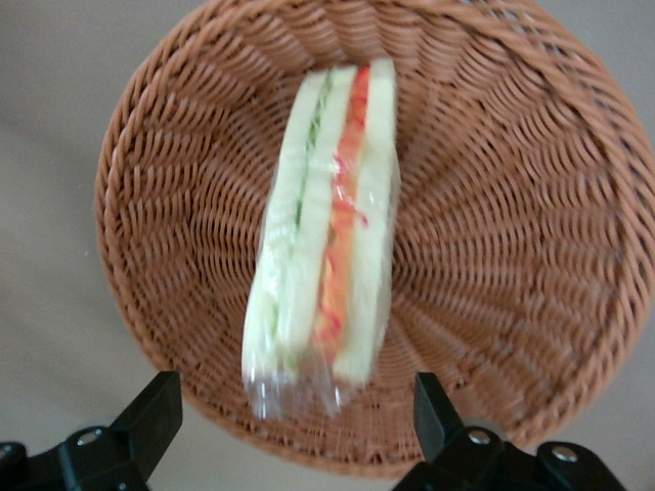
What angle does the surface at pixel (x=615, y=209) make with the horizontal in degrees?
65 degrees

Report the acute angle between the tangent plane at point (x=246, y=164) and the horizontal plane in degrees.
8 degrees

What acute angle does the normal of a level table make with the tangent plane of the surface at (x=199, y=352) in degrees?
31 degrees

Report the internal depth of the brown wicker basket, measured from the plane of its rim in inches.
1.8 inches

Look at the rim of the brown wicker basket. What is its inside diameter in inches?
10.8 inches

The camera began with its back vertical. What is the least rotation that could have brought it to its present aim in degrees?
66 degrees

